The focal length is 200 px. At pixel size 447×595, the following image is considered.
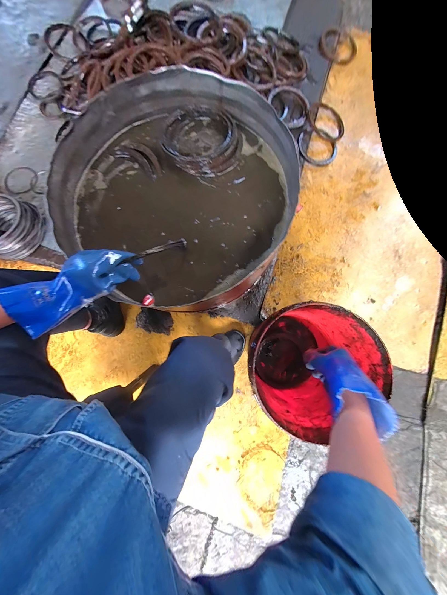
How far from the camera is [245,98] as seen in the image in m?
0.506

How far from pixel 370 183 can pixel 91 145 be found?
1096mm

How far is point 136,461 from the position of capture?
0.612ft

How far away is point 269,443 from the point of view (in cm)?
68.2

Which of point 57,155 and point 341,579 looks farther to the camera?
point 57,155

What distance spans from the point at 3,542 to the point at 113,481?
0.062m

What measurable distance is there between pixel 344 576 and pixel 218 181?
64.7 centimetres

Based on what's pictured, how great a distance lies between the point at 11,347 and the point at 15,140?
108.4 centimetres

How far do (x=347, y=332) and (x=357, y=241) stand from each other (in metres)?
0.509

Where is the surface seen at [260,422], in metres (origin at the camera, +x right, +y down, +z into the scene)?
(0.128, 0.439, 0.701)

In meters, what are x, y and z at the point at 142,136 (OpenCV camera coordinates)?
(-0.219, -0.435, 0.540)

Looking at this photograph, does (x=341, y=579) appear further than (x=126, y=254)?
No

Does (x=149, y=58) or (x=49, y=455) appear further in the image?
(x=149, y=58)

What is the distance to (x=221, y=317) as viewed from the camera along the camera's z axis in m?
0.770

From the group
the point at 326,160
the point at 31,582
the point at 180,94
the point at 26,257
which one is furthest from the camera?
the point at 326,160

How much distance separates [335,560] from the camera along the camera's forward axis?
166 mm

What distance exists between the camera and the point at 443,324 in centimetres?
76.3

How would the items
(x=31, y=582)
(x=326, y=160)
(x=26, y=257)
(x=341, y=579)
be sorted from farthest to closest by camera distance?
1. (x=326, y=160)
2. (x=26, y=257)
3. (x=341, y=579)
4. (x=31, y=582)

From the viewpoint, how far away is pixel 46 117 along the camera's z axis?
911 mm

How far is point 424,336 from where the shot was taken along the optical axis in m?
0.760

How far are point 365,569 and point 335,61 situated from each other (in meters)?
1.842

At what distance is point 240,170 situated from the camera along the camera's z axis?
533mm

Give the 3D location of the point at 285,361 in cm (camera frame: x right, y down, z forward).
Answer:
(22.7, 23.2, 72.9)
